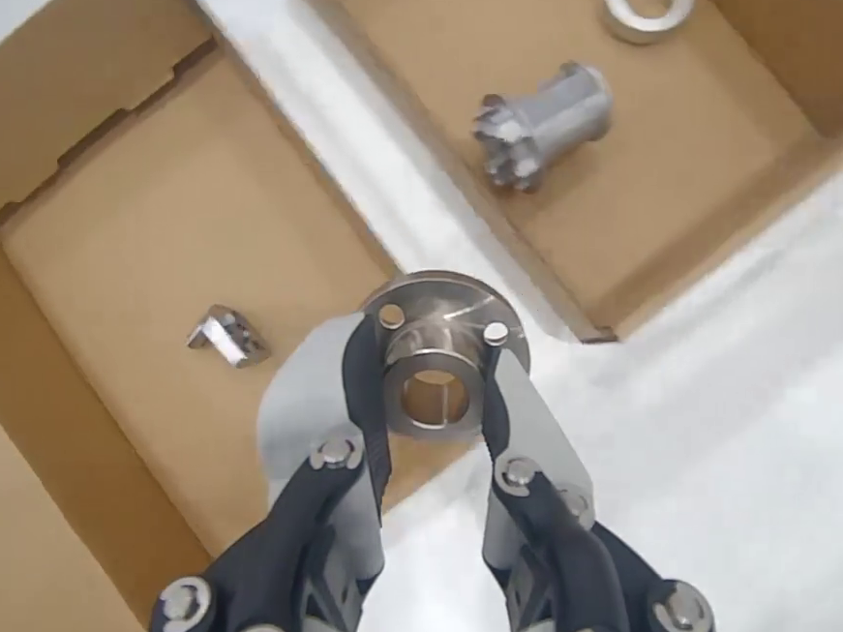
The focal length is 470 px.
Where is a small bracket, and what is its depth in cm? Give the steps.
Position in the image: (226, 336)
Edge pixels: (198, 322), (267, 353)
Size in pixels = sqrt((267 - 198)**2 + (353 - 322)**2) = 76 px
Physical size ~ 4.3 cm
Distance = focal length * physical size / size in pixels = 470 * 4.3 / 76 = 26.6 cm
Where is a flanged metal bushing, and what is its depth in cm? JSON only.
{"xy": [436, 312], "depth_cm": 14.0}
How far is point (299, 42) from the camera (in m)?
0.286
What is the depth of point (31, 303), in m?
0.288
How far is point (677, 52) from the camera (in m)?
0.262
